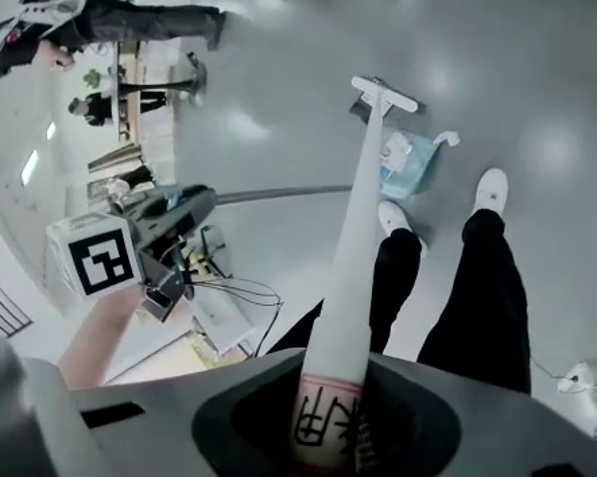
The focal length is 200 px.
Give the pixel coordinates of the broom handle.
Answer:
(348, 293)

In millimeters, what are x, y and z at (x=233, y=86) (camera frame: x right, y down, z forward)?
(-505, -1113, 1315)

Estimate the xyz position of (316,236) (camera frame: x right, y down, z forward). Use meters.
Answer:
(0.105, -0.012, 1.229)

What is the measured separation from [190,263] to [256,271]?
1.19 m

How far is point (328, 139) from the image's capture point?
3.056 ft

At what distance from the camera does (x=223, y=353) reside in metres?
2.46

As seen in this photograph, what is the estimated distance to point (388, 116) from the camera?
2.291 feet

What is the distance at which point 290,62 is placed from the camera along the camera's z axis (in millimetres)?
925

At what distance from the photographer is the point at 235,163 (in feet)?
5.17

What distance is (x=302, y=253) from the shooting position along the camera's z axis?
137.7 cm

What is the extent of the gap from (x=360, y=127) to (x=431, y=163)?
13.53 inches

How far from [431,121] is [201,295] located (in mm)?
3044

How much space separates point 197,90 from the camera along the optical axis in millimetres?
1676

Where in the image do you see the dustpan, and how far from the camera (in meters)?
(411, 162), 0.686 meters

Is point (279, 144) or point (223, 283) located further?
point (223, 283)

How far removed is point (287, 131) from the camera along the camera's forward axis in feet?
3.58

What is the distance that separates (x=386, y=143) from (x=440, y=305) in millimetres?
764

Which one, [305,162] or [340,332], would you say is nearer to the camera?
[340,332]

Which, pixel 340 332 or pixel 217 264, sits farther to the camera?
pixel 217 264
